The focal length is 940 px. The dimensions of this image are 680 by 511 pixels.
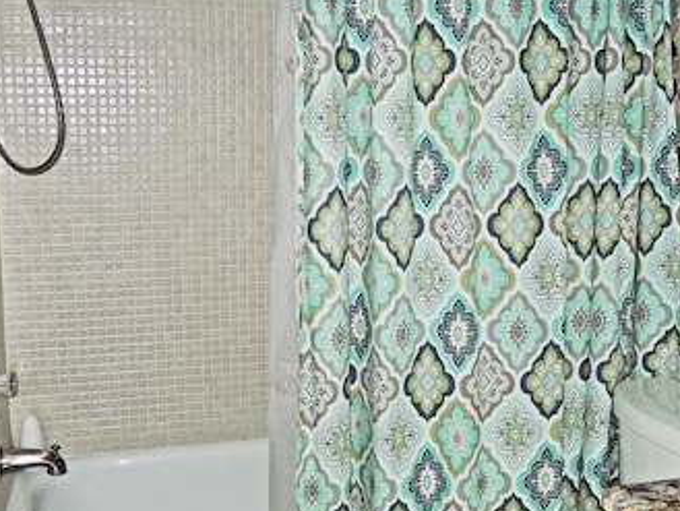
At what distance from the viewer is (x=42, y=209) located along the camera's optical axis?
2652 millimetres

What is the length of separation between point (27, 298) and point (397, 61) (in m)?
1.36

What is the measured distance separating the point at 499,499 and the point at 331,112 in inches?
37.6

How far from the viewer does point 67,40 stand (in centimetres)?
260

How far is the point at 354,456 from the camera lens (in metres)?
2.04

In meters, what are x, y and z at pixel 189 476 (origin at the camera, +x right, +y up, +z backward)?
(-0.44, -0.65, -2.78)

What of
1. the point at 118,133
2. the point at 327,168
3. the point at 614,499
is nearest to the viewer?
the point at 614,499

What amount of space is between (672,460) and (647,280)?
46 centimetres

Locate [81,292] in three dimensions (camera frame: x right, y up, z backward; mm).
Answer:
(-742, -106, -2707)

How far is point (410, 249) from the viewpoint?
1994 mm

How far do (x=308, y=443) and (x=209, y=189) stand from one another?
102cm

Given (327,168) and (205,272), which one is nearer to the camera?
(327,168)

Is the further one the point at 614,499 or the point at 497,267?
the point at 497,267

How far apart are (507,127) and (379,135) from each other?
287mm

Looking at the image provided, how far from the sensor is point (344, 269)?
195 cm

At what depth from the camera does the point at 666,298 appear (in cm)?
213

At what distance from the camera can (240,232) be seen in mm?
2814

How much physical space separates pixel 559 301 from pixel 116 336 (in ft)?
4.36

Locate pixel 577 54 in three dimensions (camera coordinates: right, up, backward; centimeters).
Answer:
(52, 44, -203)

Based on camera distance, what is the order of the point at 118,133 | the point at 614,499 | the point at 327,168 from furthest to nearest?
the point at 118,133 > the point at 327,168 > the point at 614,499

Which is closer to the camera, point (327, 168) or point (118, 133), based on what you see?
point (327, 168)

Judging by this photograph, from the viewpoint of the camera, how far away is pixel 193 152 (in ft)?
8.98

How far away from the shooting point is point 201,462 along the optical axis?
2.78 meters
